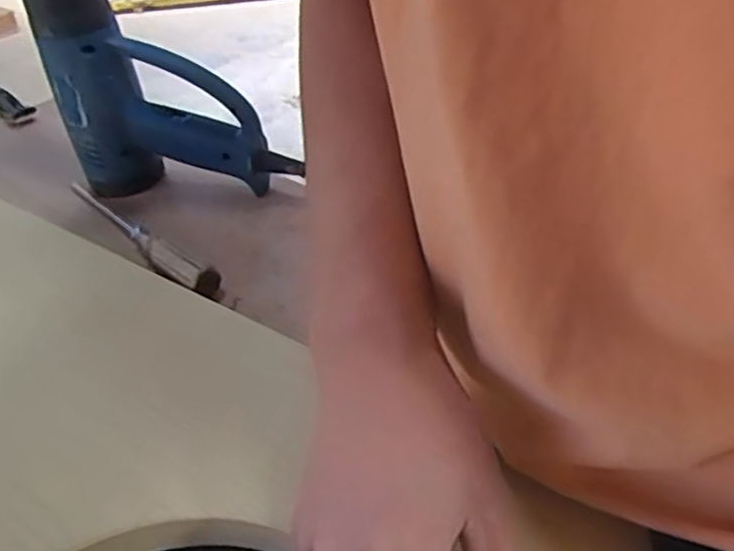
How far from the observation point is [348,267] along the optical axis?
32.2cm

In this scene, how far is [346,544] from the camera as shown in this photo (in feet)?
0.867

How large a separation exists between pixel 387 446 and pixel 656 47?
0.563 ft

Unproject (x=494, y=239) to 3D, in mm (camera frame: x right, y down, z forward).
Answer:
(47, -13, 255)

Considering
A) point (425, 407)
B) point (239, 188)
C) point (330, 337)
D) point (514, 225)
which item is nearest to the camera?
point (514, 225)

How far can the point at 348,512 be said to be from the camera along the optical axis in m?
0.270

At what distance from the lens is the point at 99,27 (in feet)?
1.841

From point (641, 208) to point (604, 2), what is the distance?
0.072 m

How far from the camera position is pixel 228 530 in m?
0.344

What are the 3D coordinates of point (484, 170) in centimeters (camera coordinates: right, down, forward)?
(4.1, -3.7, 24.2)

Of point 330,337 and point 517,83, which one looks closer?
point 517,83

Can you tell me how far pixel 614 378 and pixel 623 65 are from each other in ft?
0.384

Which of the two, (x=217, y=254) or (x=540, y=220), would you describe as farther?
(x=217, y=254)

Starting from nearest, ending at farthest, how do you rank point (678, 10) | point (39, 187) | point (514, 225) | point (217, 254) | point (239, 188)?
point (678, 10) → point (514, 225) → point (217, 254) → point (239, 188) → point (39, 187)

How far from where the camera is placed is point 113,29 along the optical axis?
1.913 ft

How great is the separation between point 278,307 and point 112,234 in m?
0.266

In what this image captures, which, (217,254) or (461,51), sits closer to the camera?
(461,51)

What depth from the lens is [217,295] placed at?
20.22 inches

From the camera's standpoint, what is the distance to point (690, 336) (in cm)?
25.1

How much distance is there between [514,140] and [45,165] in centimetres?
65.6

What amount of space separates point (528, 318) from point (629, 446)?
6.3 centimetres

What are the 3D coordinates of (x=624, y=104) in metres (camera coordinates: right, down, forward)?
(0.082, -0.055, 0.221)

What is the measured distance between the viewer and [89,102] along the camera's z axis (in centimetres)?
58.4
